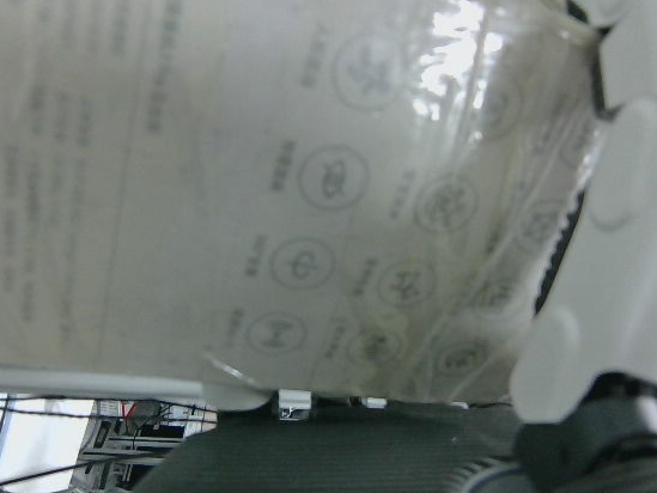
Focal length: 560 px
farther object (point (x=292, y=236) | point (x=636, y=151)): point (x=292, y=236)
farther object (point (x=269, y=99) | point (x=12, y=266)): point (x=12, y=266)
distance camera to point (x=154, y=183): 21.2 cm
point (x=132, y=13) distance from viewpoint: 18.4 cm
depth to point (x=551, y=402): 18.8 cm
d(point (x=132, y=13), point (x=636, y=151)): 16.8 cm
